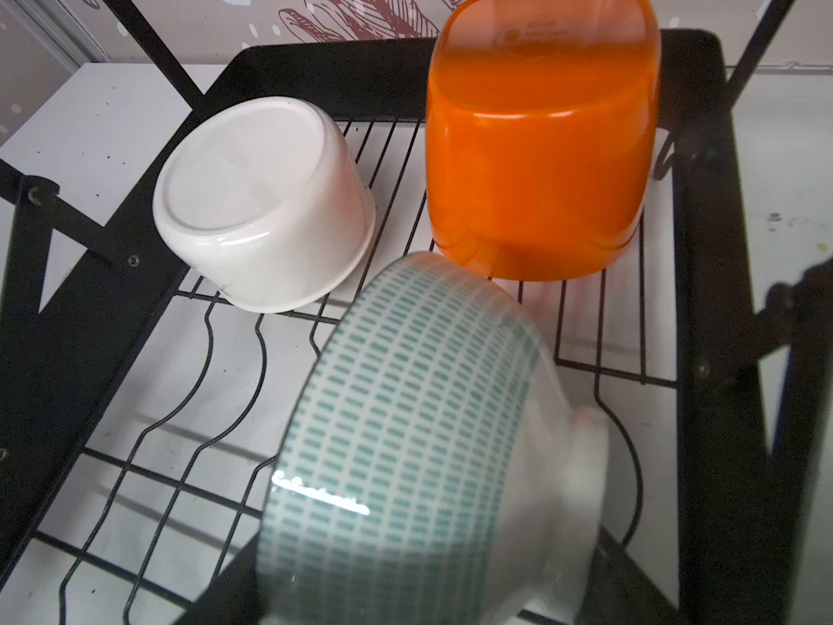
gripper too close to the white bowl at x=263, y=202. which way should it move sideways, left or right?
right
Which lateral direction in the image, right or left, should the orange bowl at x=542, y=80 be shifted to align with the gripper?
left
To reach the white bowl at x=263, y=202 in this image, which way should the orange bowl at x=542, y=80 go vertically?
down
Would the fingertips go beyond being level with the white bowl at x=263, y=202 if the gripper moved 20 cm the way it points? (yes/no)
yes
